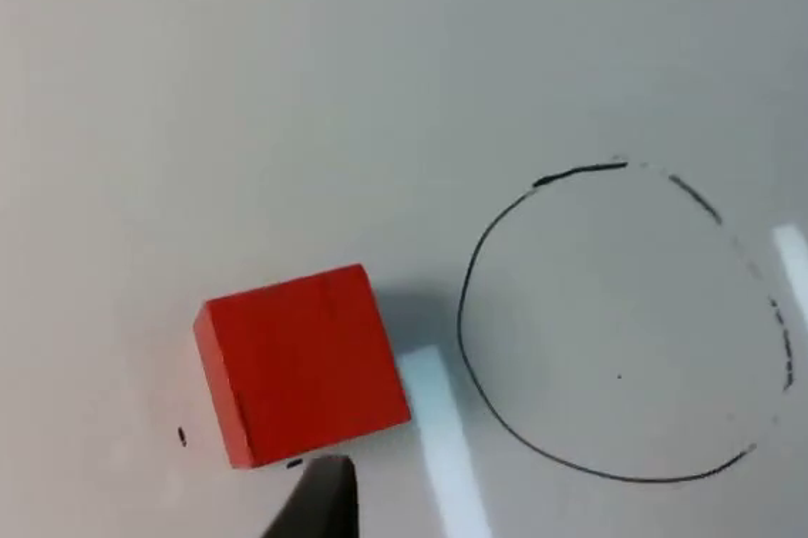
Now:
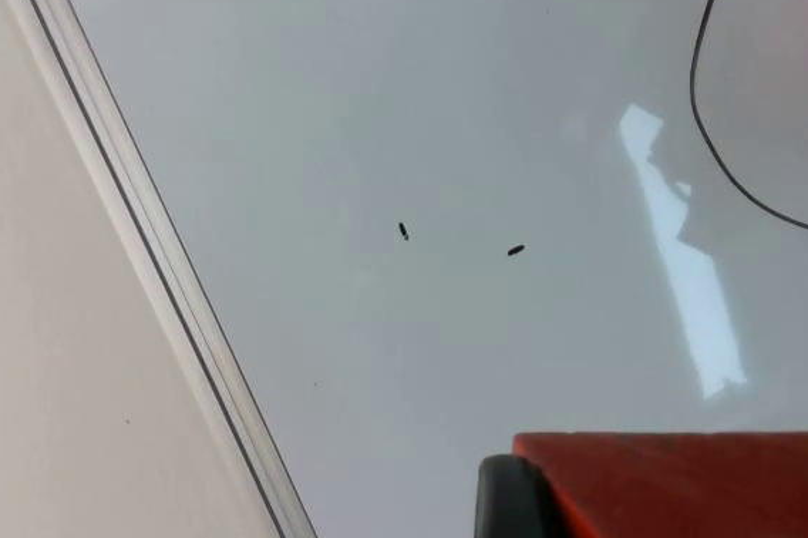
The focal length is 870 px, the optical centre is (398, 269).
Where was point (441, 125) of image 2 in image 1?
hidden
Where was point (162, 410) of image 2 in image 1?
out of view
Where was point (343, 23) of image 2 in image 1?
[139, 232]
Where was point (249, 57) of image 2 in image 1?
[36, 253]
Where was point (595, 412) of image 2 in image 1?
out of view
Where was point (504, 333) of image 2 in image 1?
out of view
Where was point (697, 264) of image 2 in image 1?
[460, 493]
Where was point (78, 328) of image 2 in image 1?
out of view
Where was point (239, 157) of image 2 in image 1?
[7, 350]
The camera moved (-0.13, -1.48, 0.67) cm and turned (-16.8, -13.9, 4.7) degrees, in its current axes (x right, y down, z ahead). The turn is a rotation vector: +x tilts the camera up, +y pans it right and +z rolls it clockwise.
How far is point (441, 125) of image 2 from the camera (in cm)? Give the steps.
Same point in image 1: hidden, so can't triangulate
Estimated depth ≈ 29.3 cm
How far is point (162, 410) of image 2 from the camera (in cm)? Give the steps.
Same point in image 1: out of view, so can't triangulate
Estimated depth ≈ 29.7 cm
